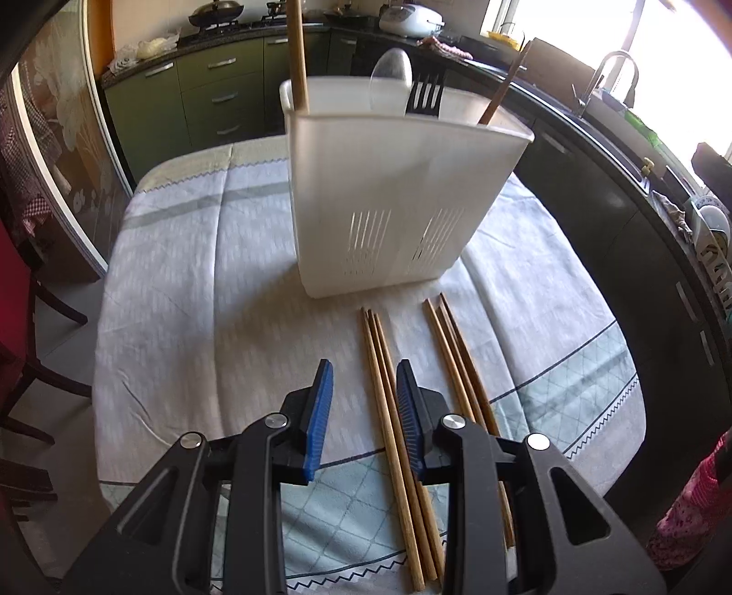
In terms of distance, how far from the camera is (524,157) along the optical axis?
710 millimetres

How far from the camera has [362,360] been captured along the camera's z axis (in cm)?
21.1

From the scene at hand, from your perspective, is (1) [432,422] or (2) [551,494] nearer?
(2) [551,494]

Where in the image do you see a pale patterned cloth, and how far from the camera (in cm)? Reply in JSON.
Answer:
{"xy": [192, 298], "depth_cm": 21.5}

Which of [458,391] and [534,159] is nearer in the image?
[458,391]

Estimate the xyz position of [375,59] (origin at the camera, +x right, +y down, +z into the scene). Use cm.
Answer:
(5.5, -111.6, 95.4)

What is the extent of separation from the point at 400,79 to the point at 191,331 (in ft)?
0.792

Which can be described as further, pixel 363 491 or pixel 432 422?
pixel 363 491

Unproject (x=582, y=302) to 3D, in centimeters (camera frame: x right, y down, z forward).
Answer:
(27.8, 0.3, 28.0)

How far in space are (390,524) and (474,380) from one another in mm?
131

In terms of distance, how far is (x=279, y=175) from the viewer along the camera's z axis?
1.012ft

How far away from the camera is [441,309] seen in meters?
0.241

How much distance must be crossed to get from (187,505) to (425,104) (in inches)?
8.80

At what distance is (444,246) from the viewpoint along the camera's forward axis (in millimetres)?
210

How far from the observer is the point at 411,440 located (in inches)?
3.18

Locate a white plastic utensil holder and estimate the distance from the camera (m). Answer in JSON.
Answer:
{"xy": [389, 202], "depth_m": 0.151}

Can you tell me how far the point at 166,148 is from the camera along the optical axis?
111.4cm

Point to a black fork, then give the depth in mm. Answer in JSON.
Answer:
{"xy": [426, 99], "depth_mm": 148}

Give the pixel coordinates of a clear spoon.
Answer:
(391, 78)

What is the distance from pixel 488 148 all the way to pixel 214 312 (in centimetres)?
23.1

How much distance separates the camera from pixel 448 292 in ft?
0.833
